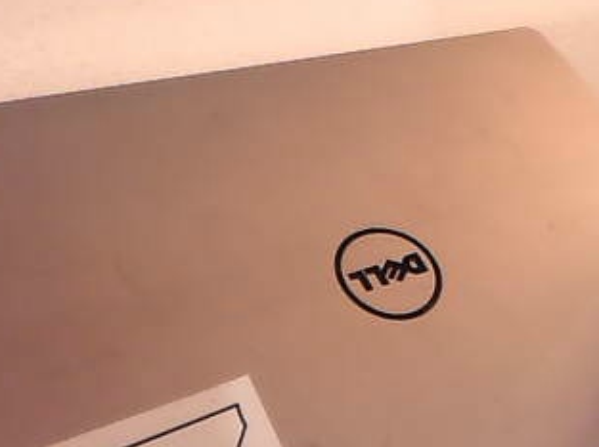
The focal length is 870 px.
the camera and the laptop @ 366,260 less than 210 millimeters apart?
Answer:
No.
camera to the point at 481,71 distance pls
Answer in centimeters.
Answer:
40.0 centimeters.
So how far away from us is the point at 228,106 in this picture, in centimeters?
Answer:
34.6 centimeters.
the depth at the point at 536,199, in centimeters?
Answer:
35.2 centimeters.
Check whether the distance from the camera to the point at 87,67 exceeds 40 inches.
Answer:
No.
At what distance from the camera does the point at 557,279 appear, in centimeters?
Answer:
32.6 centimeters.
